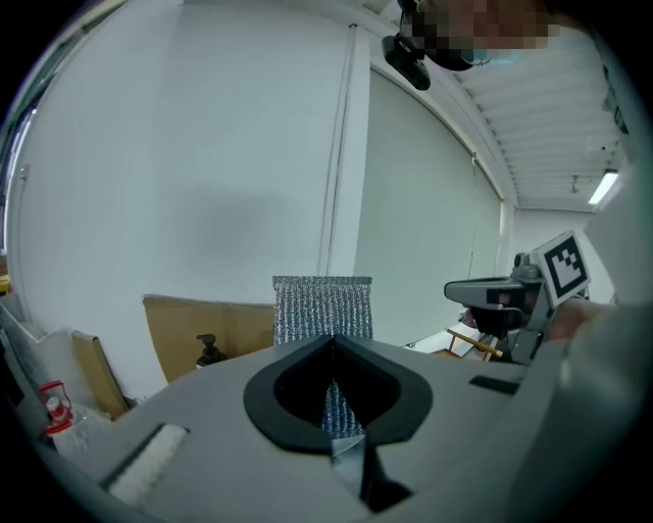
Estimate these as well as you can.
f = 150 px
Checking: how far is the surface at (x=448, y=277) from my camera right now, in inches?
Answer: around 46.1 in
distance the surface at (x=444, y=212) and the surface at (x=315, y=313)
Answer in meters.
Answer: around 1.355 m
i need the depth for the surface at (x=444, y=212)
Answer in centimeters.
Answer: around 101.3 cm
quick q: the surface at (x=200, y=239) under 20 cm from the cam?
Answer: no
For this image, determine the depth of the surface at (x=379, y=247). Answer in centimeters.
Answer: around 77.1 cm
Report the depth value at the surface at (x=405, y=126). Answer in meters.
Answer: around 0.759 m
